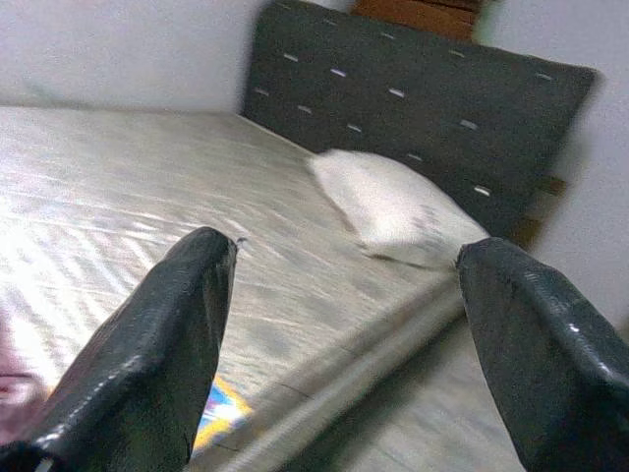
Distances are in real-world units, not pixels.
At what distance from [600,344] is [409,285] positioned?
2.892 feet

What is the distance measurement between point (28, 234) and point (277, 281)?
0.458 meters

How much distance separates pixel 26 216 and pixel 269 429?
617 millimetres

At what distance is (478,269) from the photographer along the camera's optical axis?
9.3 cm

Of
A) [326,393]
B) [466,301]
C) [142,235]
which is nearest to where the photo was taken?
[466,301]

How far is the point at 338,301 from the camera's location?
0.799m

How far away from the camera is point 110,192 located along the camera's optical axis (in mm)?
940

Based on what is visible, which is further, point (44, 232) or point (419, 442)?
point (419, 442)

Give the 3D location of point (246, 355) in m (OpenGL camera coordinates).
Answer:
(-0.105, -0.188, -0.613)

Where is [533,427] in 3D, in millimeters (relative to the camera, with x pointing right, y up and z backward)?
(39, -35, -72)

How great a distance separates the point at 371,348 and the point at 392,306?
4.55 inches

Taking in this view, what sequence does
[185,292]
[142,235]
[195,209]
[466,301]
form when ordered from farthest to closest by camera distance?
[195,209] > [142,235] > [466,301] > [185,292]

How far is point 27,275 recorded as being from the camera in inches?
25.09

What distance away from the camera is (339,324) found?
74.0 centimetres

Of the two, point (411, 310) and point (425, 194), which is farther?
point (425, 194)

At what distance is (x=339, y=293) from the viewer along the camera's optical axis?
2.703ft

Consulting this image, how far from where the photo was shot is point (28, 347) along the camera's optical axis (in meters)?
0.527

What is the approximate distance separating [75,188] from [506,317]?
1.023 m

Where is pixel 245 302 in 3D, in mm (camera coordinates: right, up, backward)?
(-125, -126, -720)

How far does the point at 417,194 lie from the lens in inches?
41.27

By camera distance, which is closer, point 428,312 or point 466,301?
point 466,301

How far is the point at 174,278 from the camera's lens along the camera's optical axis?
72mm

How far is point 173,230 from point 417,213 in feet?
1.867
